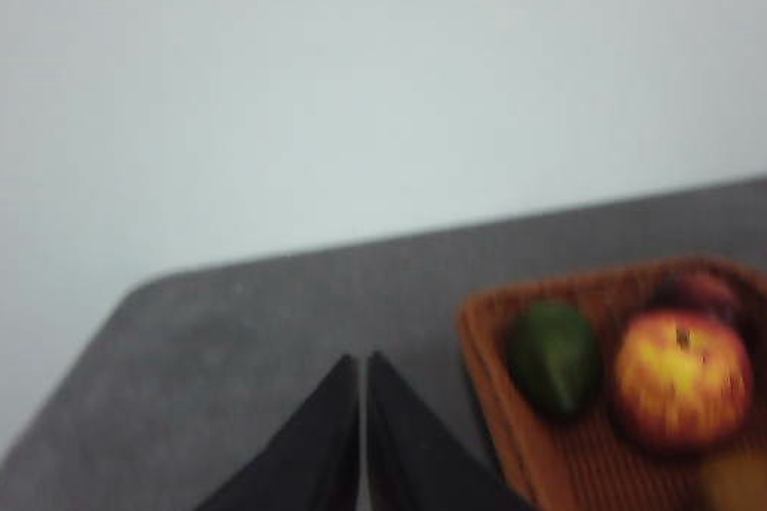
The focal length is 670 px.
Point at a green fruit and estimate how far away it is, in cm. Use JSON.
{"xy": [556, 358], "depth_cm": 39.2}
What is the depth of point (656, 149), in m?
0.739
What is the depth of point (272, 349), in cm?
57.1
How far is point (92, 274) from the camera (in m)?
0.757
